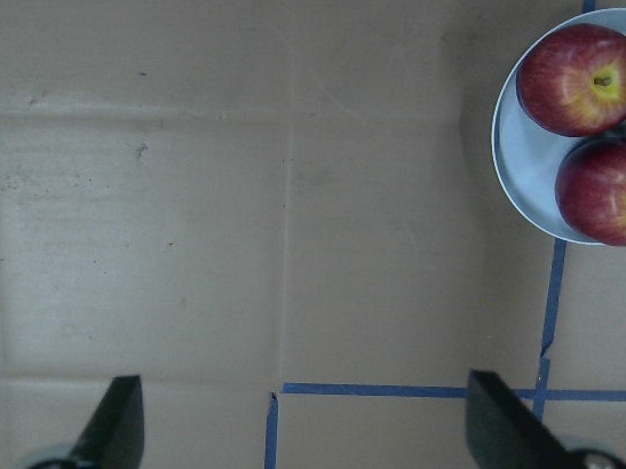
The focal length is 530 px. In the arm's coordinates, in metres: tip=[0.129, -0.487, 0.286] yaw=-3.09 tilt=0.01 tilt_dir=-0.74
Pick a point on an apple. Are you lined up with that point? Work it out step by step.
Apple: pixel (571, 77)
Where the gripper would land: (279, 227)
Error right in the picture ≈ 0.196 m
Error up in the picture ≈ 0.110 m
Picture right, in the arm's axes = (cos(yaw), sin(yaw)) = (cos(-3.09), sin(-3.09)) = (-0.999, -0.052)
Picture up, in the arm's axes = (-sin(yaw), cos(yaw)) = (0.052, -0.999)
Move = error right · picture right + error up · picture up = 0.196 · (-0.999, -0.052) + 0.110 · (0.052, -0.999) = (-0.190, -0.120) m
New position = tip + move = (0.129, -0.487) + (-0.190, -0.120) = (-0.061, -0.607) m
Length of the move = √((-0.190)² + (-0.120)²) = 0.225 m
Lined up (within 0.02 m)? 0.225 ≥ 0.02, so no
